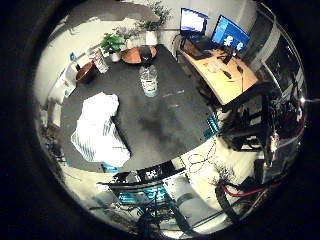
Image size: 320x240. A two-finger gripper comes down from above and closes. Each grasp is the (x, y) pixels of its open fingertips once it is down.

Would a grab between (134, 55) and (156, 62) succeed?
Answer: Yes

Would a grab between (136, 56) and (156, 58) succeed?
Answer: Yes

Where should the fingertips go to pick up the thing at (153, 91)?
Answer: [[137, 60], [155, 57]]

